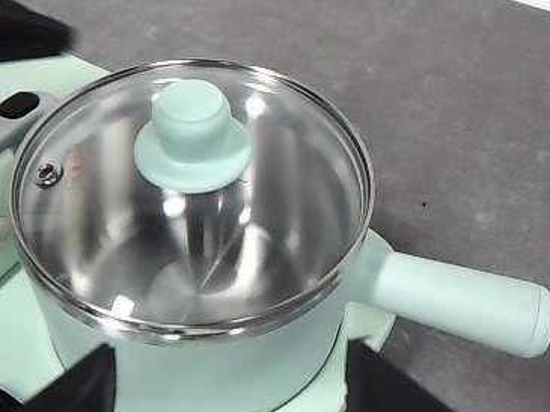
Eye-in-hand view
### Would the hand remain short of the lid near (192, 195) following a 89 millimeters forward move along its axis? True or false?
true

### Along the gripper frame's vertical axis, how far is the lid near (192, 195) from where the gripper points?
30 millimeters down

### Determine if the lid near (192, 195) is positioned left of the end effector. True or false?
true

